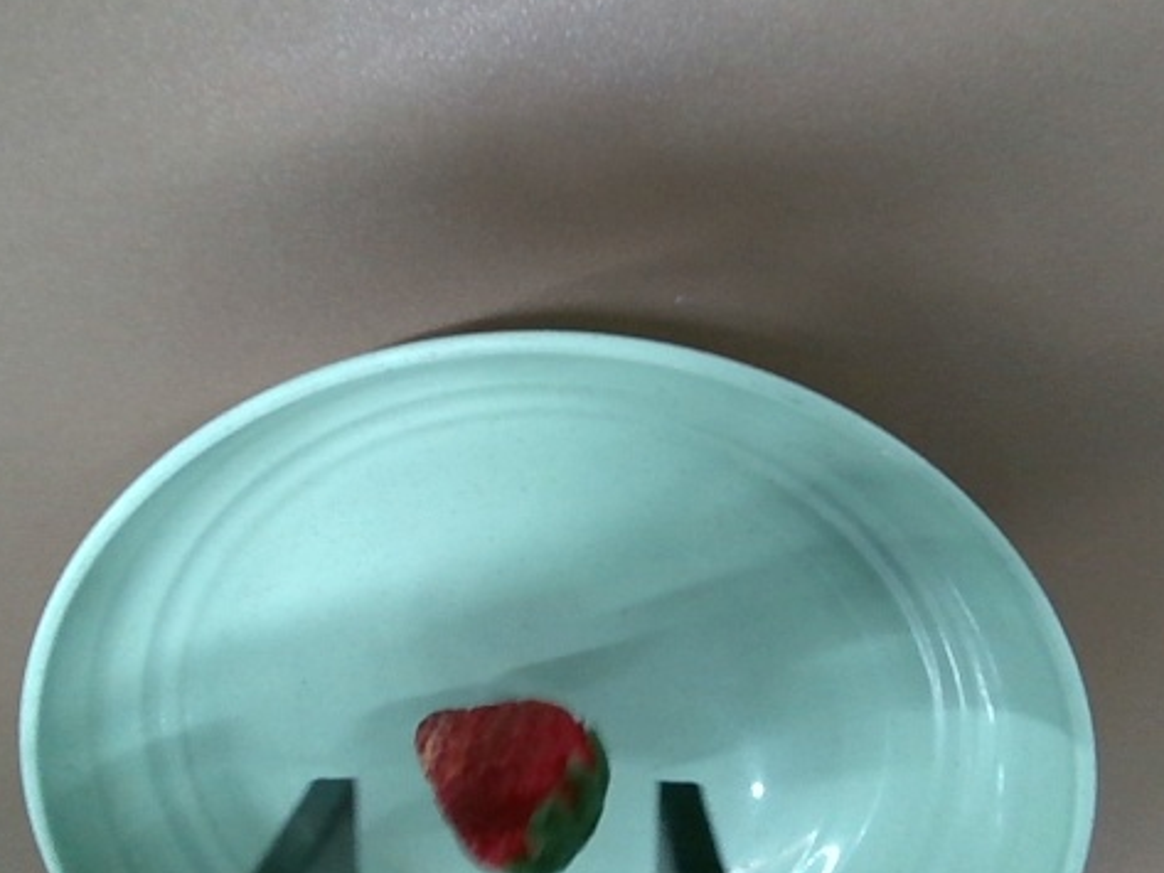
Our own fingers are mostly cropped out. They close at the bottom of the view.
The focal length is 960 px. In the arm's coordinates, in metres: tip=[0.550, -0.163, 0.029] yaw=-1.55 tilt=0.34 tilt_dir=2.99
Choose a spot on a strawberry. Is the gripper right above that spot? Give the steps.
Strawberry: at (515, 768)
Spot straight below the gripper: (503, 830)
Gap right in the picture ≈ 0.002 m
Gap up in the picture ≈ 0.010 m
Picture right, in the arm's axes = (cos(yaw), sin(yaw)) = (cos(-1.55), sin(-1.55)) = (0.021, -1.000)
Picture up, in the arm's axes = (-sin(yaw), cos(yaw)) = (1.000, 0.021)
Move = gap right × picture right + gap up × picture up = 0.002 × (0.021, -1.000) + 0.010 × (1.000, 0.021) = (0.010, -0.002) m
Goal = tip + move = (0.550, -0.163) + (0.010, -0.002) = (0.560, -0.165) m
Distance to move = √(0.010² + (-0.002)²) = 0.010 m
Lined up (within 0.02 m)? 0.010 < 0.02, so yes
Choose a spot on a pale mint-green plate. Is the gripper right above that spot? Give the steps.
Pale mint-green plate: at (645, 534)
Spot straight below the gripper: (503, 830)
Gap right in the picture ≈ 0.024 m
Gap up in the picture ≈ 0.041 m
Picture right, in the arm's axes = (cos(yaw), sin(yaw)) = (cos(-1.55), sin(-1.55)) = (0.021, -1.000)
Picture up, in the arm's axes = (-sin(yaw), cos(yaw)) = (1.000, 0.021)
Move = gap right × picture right + gap up × picture up = 0.024 × (0.021, -1.000) + 0.041 × (1.000, 0.021) = (0.042, -0.023) m
Goal = tip + move = (0.550, -0.163) + (0.042, -0.023) = (0.592, -0.186) m
Distance to move = √(0.042² + (-0.023)²) = 0.048 m
Lined up (within 0.02 m)? 0.048 ≥ 0.02, so no
